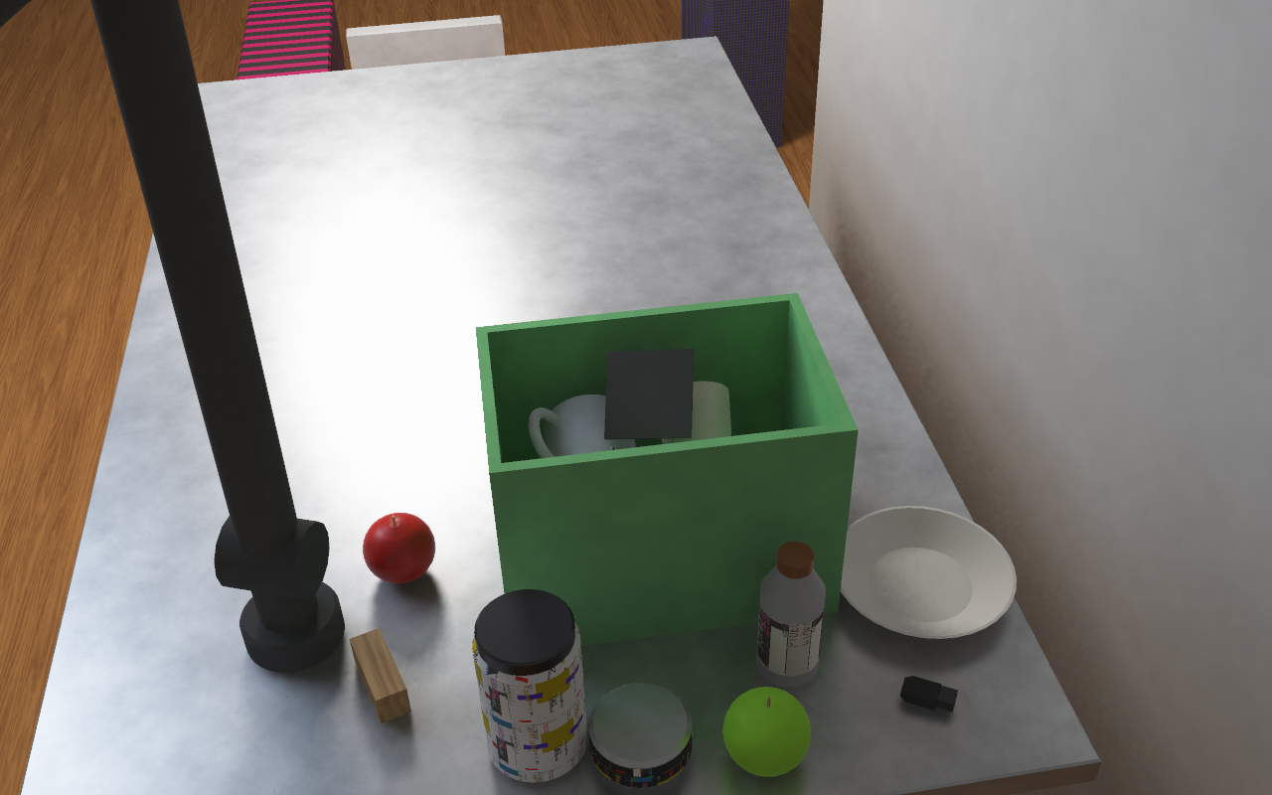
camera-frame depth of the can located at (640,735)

approximately 104.6cm

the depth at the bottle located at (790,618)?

approximately 106.9cm

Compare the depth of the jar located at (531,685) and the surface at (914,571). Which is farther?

the surface at (914,571)

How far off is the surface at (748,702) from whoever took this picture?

approximately 103.6cm

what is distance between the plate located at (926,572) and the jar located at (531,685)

approximately 43.4cm

